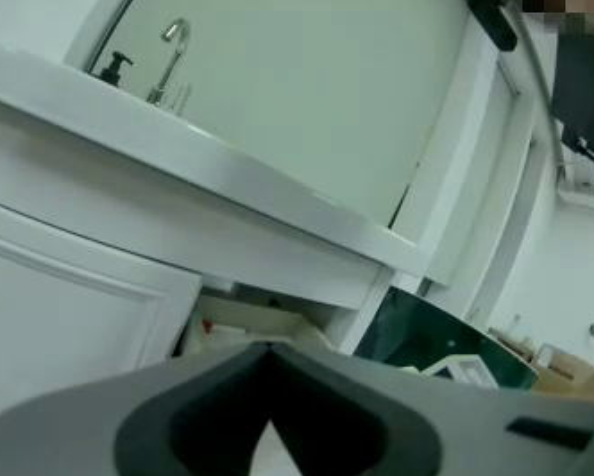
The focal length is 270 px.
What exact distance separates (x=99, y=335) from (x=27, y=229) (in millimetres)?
145

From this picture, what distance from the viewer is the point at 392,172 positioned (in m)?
1.384

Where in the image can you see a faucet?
(172,58)

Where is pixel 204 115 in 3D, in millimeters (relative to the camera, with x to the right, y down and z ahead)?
(-308, -414, 816)

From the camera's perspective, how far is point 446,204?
1.399 meters

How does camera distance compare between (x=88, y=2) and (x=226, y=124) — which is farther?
(x=226, y=124)

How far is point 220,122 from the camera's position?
2.799ft

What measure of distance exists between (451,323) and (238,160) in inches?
30.86

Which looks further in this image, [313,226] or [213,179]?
[313,226]

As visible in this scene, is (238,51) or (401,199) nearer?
(238,51)

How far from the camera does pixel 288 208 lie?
28.9cm

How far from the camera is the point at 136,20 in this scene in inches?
23.15

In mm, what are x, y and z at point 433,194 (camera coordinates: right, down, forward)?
(734, -223, 1361)

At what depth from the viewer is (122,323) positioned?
27.2 centimetres

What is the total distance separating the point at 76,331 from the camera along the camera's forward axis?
0.801 ft

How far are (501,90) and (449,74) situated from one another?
882 millimetres

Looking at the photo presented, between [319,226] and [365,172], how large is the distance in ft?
3.469

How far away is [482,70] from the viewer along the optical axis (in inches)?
50.93
